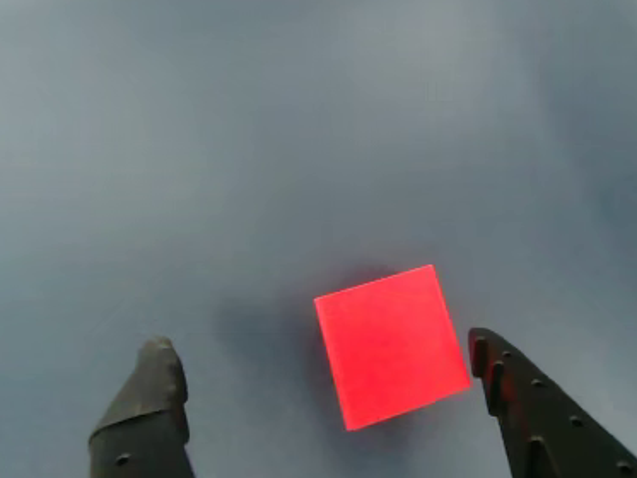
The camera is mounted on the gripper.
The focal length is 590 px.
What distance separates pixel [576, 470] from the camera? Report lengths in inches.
3.4 in
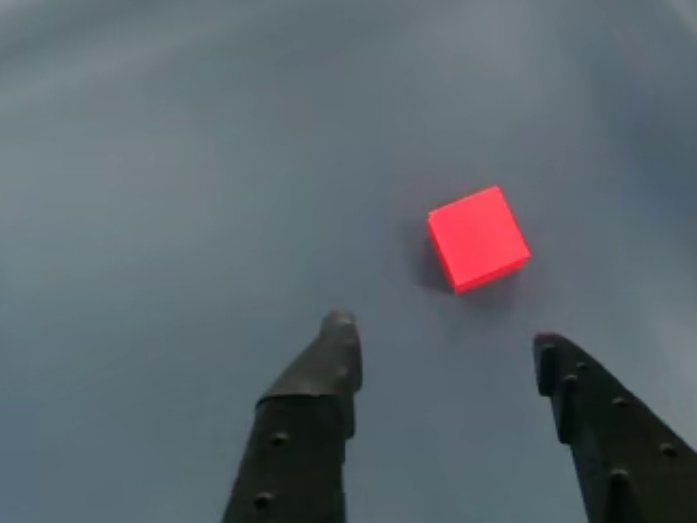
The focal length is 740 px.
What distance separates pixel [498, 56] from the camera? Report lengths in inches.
9.3 in
